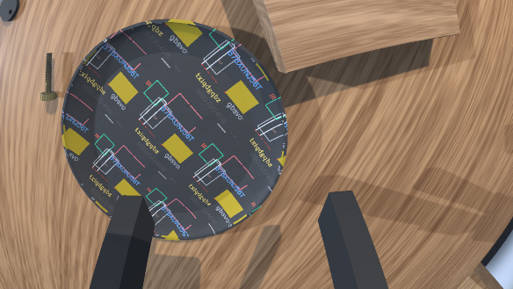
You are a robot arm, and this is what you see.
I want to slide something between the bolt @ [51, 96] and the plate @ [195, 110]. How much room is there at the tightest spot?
approx. 0.013 meters
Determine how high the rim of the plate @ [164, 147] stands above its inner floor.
approx. 0.009 meters
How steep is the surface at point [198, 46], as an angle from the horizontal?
approx. 22 degrees
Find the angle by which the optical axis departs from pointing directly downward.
approx. 22 degrees
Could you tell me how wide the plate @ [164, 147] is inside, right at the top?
approx. 0.143 meters
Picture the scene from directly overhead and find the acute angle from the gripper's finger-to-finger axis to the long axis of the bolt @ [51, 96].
approx. 79 degrees
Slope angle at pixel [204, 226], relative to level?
approx. 29 degrees
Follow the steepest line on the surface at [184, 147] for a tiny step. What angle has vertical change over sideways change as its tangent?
approx. 0 degrees
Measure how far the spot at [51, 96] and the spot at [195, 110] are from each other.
approx. 0.099 meters
